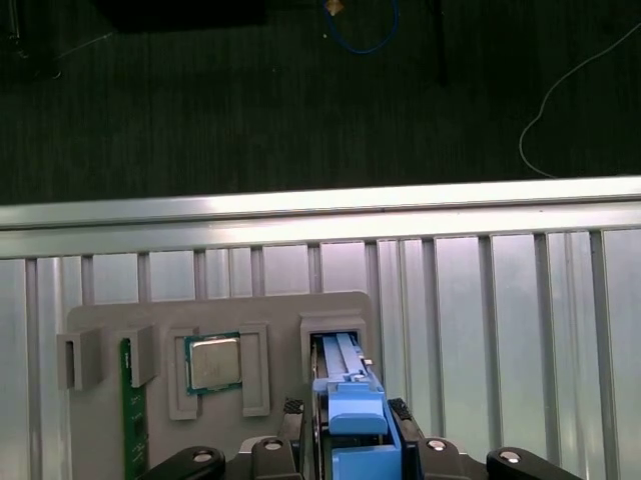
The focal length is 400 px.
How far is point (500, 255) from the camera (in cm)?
27.4
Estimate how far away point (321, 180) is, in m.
1.090
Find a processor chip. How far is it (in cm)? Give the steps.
Pixel: (212, 354)
Opposite edges: (212, 335), (214, 391)
Size in the image = sqrt((214 - 212)^2 + (391 - 335)^2) = 56 px
Real size ≈ 3.6 cm
Distance from the camera = focal length * real size / size in the image = 400 * 3.6 / 56 = 25.7 cm
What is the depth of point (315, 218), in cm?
27.5
